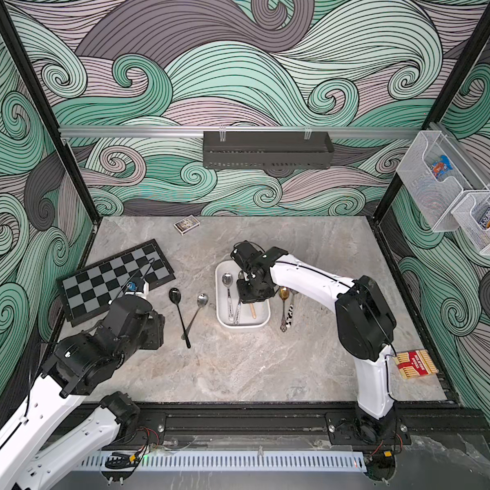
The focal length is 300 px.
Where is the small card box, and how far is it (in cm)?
(185, 225), 119.1 cm
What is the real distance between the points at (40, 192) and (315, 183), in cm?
95.8
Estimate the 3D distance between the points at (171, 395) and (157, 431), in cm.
9.0
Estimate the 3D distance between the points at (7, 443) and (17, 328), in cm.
49.4
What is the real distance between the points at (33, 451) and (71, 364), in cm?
12.4
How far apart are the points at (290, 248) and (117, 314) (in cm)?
79.7
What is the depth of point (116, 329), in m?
0.486
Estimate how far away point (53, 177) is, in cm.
98.5
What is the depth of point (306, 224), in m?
1.223
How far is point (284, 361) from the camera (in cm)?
86.5
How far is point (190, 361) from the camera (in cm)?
86.3
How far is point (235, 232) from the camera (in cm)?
119.1
